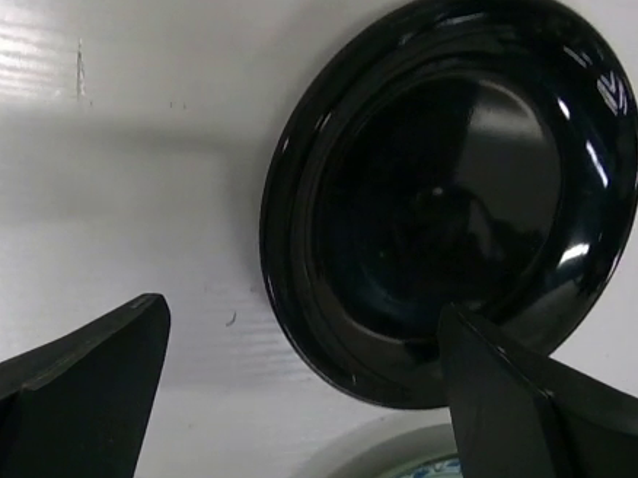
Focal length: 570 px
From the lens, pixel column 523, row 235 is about 22.4 cm away.
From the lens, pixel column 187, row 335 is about 19.4 cm away.
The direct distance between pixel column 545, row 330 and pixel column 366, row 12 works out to 14.1 cm.
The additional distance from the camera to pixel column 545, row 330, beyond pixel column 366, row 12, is 5.0 cm.
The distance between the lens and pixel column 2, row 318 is 17.2 cm.
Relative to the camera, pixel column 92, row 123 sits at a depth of 16.3 cm.
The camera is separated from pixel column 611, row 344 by 27.1 cm.
